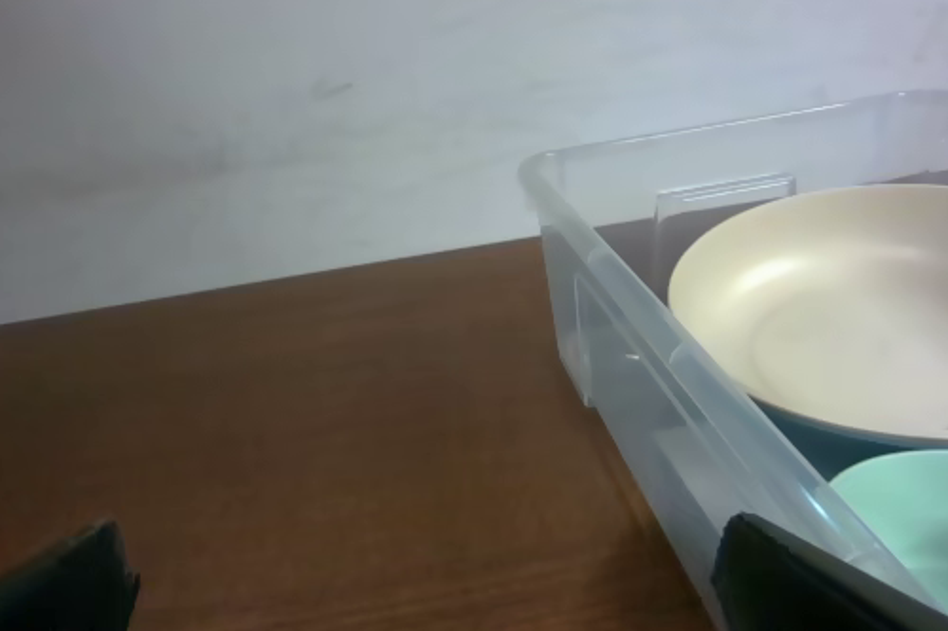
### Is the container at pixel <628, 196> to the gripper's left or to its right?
Right, no doubt.

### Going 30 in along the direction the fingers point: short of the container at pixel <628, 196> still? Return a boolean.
false

